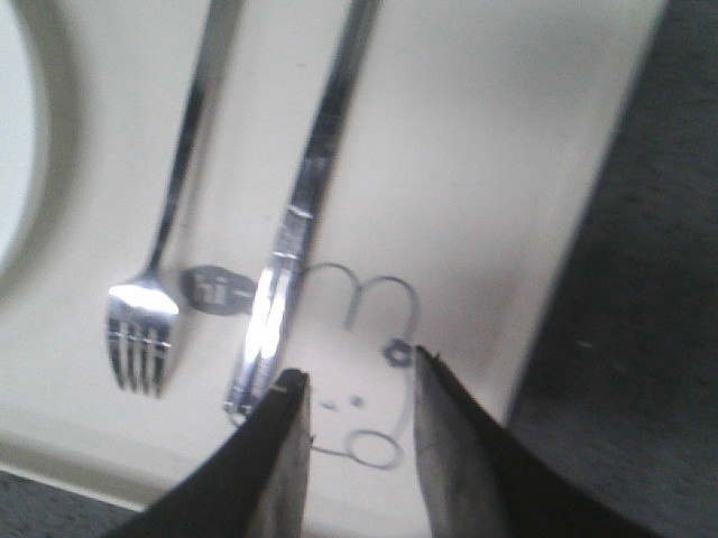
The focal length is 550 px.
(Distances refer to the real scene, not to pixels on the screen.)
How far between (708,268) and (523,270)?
0.06 m

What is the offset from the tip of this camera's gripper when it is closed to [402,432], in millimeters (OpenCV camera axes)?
(14, 33, 86)

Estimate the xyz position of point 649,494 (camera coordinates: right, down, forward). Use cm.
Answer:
(10.4, 8.5, 19.7)

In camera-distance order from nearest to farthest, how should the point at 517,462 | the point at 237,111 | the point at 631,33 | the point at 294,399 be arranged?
the point at 517,462, the point at 294,399, the point at 631,33, the point at 237,111

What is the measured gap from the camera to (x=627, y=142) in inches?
7.35

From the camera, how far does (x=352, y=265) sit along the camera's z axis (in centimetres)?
19.9

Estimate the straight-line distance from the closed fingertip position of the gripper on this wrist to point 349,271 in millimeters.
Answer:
87

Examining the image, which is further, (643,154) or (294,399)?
(643,154)

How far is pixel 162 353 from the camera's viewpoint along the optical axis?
0.21 m

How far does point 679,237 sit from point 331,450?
0.14 meters

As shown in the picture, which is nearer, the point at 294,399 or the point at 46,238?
the point at 294,399

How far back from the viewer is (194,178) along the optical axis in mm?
203

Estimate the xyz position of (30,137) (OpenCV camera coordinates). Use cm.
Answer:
(-11.1, -4.1, 19.0)

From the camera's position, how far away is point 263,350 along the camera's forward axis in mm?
206

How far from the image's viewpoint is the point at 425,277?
7.74 inches

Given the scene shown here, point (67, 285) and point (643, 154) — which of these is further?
point (67, 285)

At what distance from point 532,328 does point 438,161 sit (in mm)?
67

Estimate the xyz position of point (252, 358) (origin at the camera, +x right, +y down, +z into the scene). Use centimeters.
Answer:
(-3.8, 3.8, 20.7)

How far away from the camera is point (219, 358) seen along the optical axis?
20.8 cm

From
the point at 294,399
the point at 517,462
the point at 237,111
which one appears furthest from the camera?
the point at 237,111

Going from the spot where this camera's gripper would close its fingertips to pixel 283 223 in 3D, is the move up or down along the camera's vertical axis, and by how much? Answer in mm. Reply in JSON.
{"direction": "up", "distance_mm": 44}

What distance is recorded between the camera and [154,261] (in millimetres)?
202

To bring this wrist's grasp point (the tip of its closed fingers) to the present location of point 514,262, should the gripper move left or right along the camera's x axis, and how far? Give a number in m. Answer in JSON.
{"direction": "right", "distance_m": 0.052}

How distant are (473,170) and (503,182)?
1.1 cm

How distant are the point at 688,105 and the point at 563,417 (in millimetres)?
114

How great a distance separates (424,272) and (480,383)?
0.146ft

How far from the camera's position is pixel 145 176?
205 millimetres
